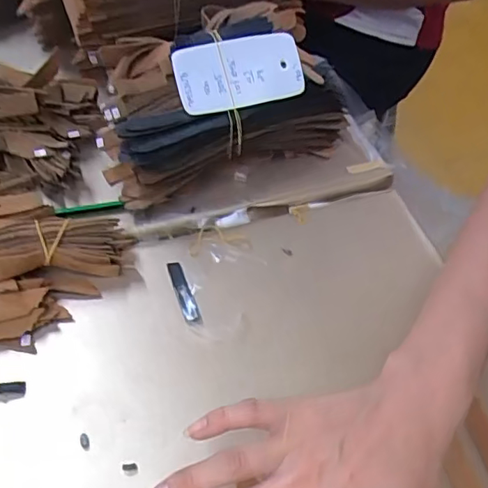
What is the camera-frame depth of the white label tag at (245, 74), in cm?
44.8
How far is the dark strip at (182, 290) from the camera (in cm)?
39.9
